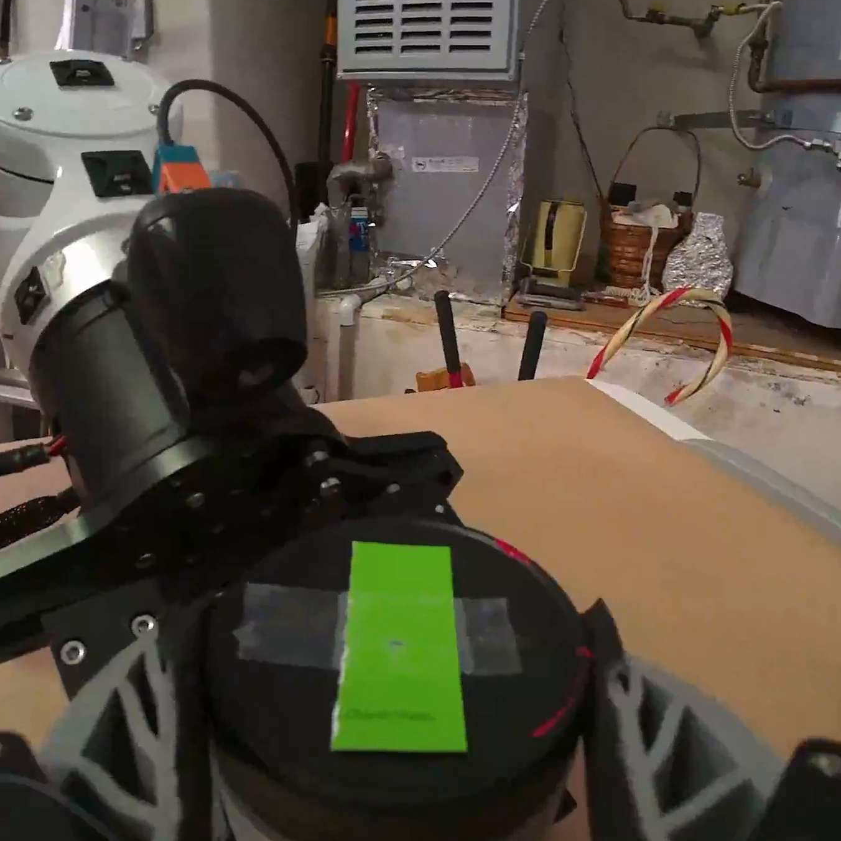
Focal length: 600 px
Q: gripper aperture needed for the green strip located at (398, 701), in mm? A rough figure will do.
A: Roughly 20 millimeters.
Q: What's the camera's distance to the black lid located at (382, 804), in mm? A rough figure will do.
A: Around 82 millimeters.
